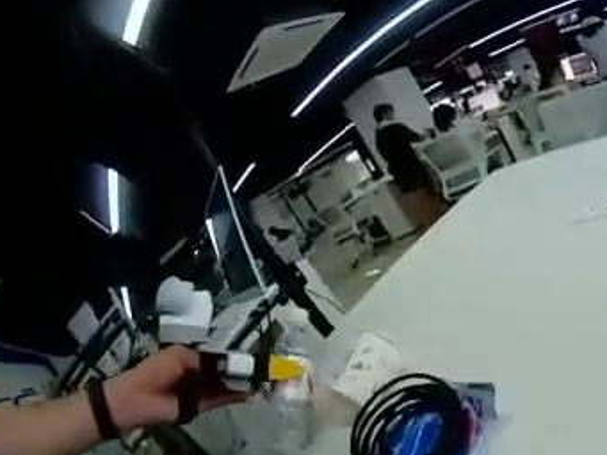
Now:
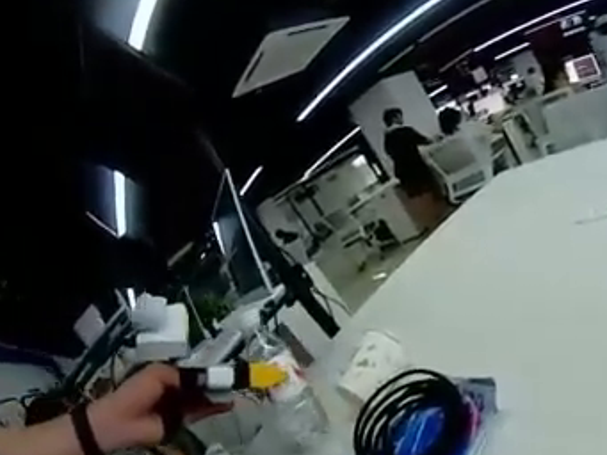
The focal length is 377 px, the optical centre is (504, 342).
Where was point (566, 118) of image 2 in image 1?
[562, 115]
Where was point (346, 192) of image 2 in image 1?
[339, 188]
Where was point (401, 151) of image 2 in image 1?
[393, 148]
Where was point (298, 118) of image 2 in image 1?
[292, 113]
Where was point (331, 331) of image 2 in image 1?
[326, 331]
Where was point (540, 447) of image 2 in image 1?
[540, 453]
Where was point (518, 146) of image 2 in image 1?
[513, 143]
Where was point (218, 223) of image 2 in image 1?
[211, 219]
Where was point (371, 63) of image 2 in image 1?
[365, 58]
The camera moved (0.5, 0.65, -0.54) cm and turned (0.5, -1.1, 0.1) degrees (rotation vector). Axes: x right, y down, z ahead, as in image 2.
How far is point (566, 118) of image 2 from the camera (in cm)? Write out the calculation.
In image 1: (562, 115)
Lens distortion: too large to triangulate
Estimated depth ~ 108.1 cm
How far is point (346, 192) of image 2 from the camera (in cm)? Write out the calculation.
In image 1: (339, 188)
Lens distortion: too large to triangulate
Estimated depth ~ 460.8 cm
